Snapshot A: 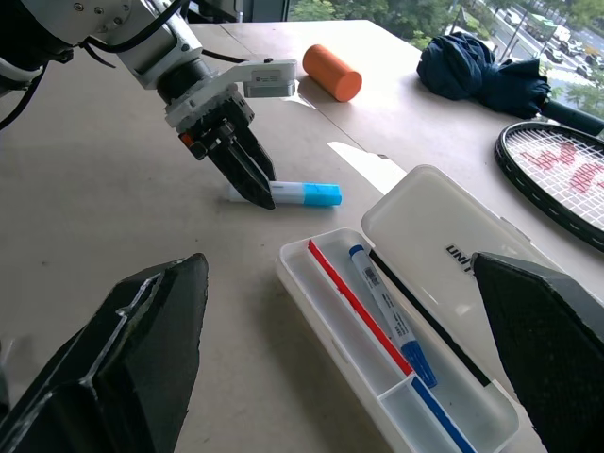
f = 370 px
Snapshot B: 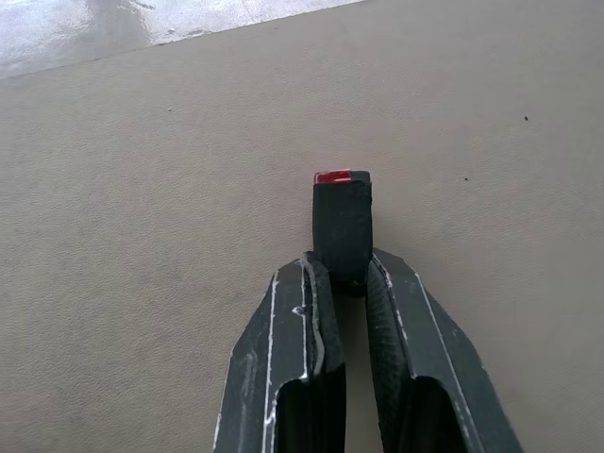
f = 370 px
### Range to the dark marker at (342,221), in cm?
9.4 centimeters

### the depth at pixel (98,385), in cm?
9.4 centimeters

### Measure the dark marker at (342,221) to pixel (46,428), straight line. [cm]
8.9 centimeters

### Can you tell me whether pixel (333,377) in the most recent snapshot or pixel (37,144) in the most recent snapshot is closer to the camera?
Pixel (333,377) in the most recent snapshot

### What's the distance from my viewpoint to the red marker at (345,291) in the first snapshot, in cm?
28.9 centimeters

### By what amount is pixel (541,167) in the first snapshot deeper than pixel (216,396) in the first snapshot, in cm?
25.3 centimeters

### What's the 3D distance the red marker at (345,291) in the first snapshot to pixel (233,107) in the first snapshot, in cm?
17.7 centimeters

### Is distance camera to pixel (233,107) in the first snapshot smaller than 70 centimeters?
Yes

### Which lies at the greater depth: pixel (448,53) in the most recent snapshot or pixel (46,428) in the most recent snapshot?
Pixel (448,53) in the most recent snapshot

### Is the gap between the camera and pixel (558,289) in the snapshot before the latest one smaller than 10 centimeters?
Yes

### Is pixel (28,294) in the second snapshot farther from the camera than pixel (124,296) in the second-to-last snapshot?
Yes

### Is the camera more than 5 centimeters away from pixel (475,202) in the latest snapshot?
Yes

